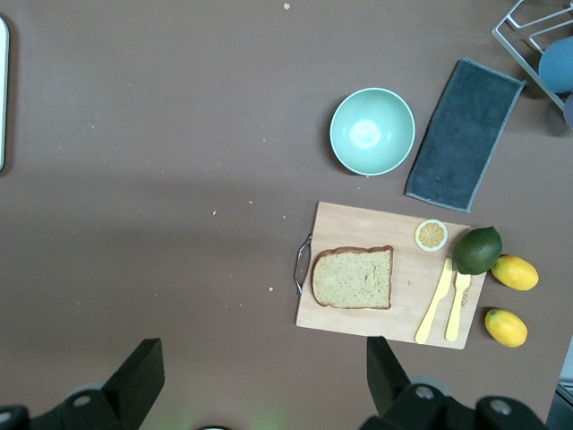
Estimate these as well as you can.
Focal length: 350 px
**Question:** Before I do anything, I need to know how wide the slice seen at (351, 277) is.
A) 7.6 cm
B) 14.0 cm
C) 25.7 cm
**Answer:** B)

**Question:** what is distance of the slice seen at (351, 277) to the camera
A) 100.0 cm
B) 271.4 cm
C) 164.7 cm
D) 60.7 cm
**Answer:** D)

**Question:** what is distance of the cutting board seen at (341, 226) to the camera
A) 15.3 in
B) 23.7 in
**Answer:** B)

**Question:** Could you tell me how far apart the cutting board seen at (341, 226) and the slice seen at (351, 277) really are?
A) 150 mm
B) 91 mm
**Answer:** B)

